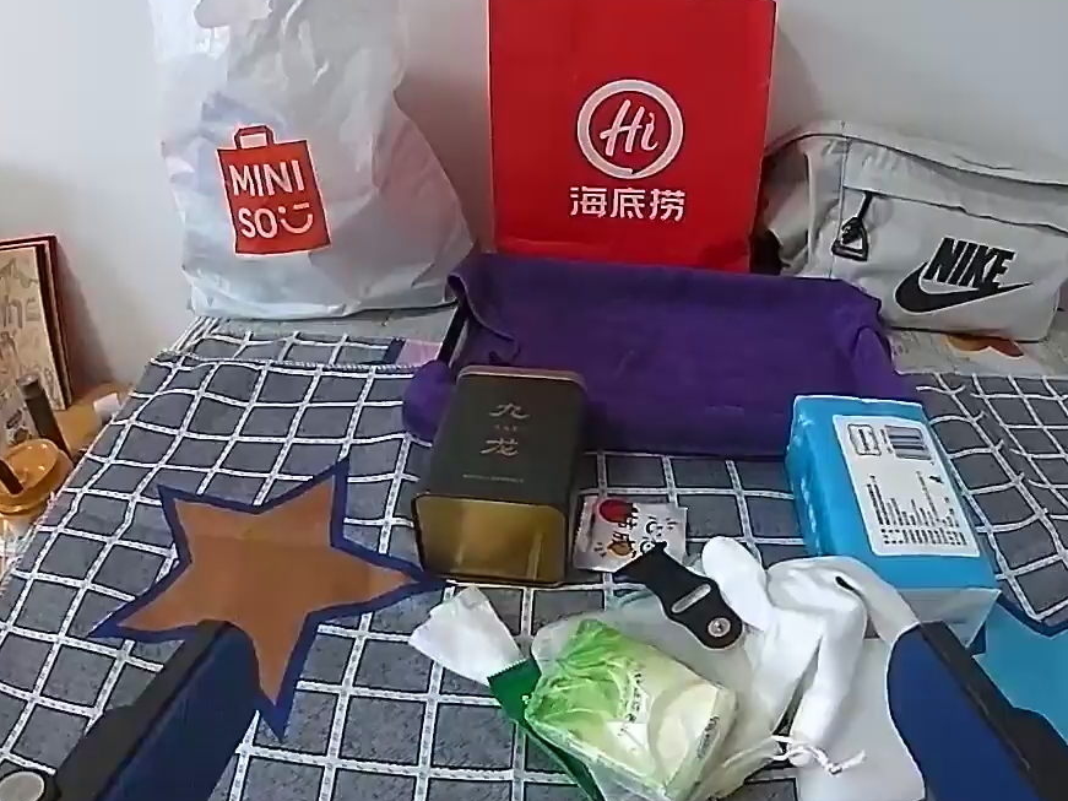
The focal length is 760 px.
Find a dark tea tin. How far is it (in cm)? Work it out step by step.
Position in the image: (503, 476)
Endpoints: (428, 467), (574, 484)
Size in pixels = sqrt((574 - 428)^2 + (484 - 467)^2) = 147 px
True size: about 7.6 cm
Distance = focal length * true size / size in pixels = 760 * 7.6 / 147 = 39.3 cm
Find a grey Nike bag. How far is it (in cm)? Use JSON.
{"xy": [938, 237], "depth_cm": 60.4}
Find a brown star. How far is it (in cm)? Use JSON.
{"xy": [258, 574], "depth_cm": 39.1}
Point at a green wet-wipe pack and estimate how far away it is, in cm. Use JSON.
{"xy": [634, 715], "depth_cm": 28.2}
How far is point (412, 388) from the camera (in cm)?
49.1
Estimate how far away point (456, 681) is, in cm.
34.7
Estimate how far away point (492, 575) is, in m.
0.403
